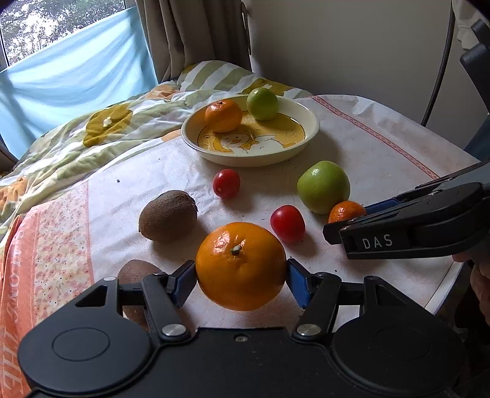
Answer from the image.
Direction in the image for moving the brown fuzzy kiwi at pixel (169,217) to the cream-and-yellow ceramic plate at pixel (257,143)? Answer up or down. -> up
Would the gripper, opening to 100 mm, be too small for the brown fuzzy kiwi? -> no
Quick check: is the large round orange at pixel (240,260) less than 100 mm wide? -> yes
